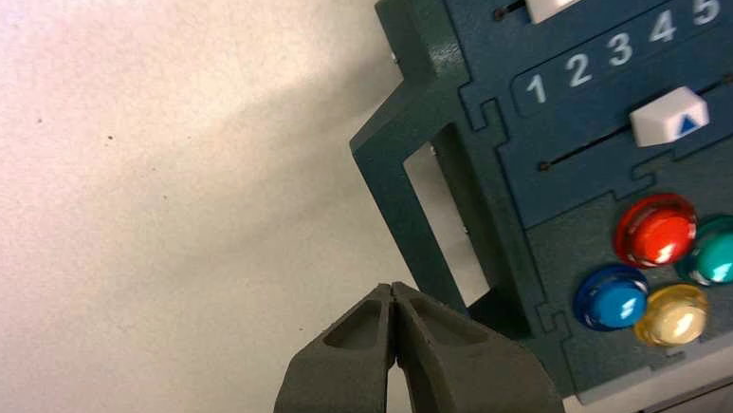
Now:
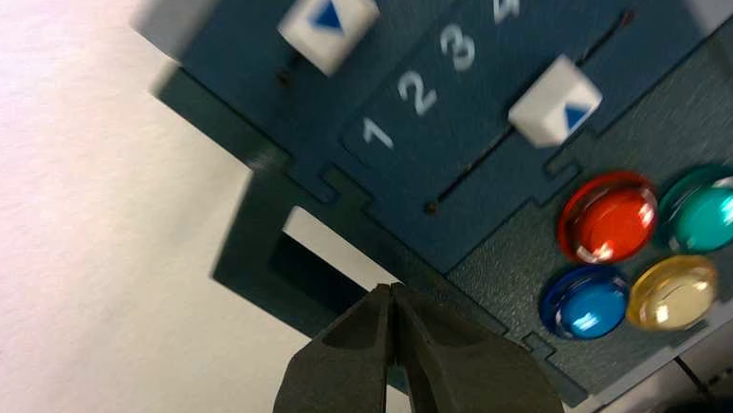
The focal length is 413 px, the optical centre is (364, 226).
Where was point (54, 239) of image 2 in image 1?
[251, 37]
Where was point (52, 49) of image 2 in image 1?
out of view
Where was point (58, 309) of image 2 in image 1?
[203, 111]
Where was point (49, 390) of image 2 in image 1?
[131, 197]
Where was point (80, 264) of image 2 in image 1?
[256, 74]
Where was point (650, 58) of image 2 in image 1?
out of view
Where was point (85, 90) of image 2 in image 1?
out of view
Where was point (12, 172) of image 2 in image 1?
out of view
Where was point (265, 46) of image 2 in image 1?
out of view
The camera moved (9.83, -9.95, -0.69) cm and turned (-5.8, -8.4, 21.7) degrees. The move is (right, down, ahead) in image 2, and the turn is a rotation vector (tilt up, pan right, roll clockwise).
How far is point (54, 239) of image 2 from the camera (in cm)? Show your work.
Same point in image 1: (251, 37)
Lens distortion: small
Corrected for the turn = (251, 37) rotated by (5.8, 8.4, -21.7) degrees = (240, 39)
Parallax in y = 39 - 239 = -200 px
Pixels from centre = 39 - 226 = -187 px
Depth = (focal length · move down - pixels from centre · move ahead) / parallax = (413 · (-9.95) - (-187) · (-0.69)) / (-200) = (-4109.35 - 129.03) / (-200) = -4238.38 / (-200) = 21.2 cm
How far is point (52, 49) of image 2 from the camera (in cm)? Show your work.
Same point in image 1: out of view, so can't triangulate
Depth ≈ 17.2 cm
